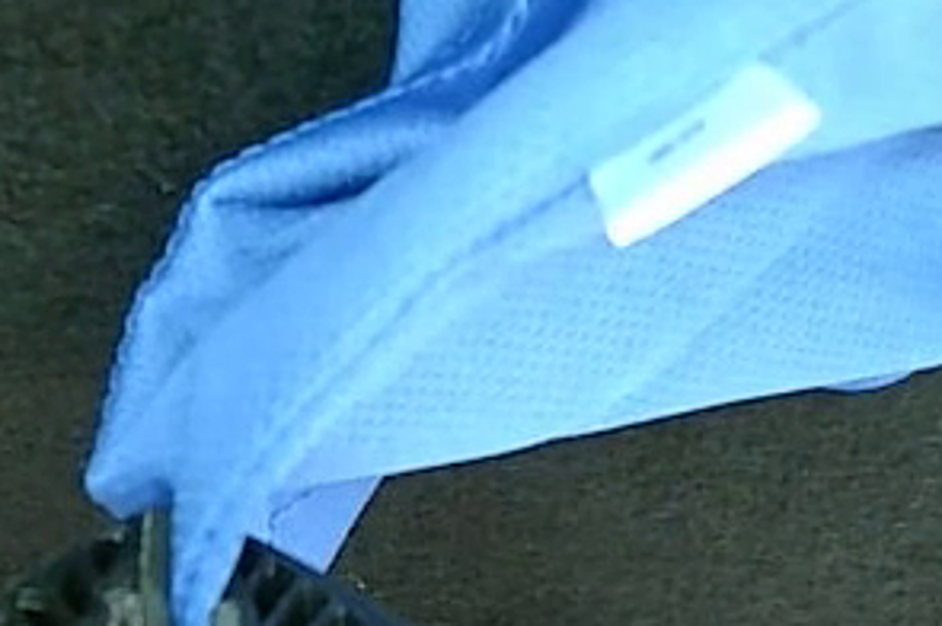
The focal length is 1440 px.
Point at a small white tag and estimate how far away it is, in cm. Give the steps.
Position in the image: (700, 142)
Edges: (600, 221), (796, 89)
Span in pixels = √((796 − 600)² + (221 − 89)²) = 236 px
True span ≈ 2.2 cm
Distance from the camera = focal length × true span ÷ span in pixels = 1440 × 2.2 ÷ 236 = 13.4 cm
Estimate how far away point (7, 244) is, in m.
0.162
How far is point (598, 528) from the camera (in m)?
0.214
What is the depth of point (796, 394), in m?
0.200
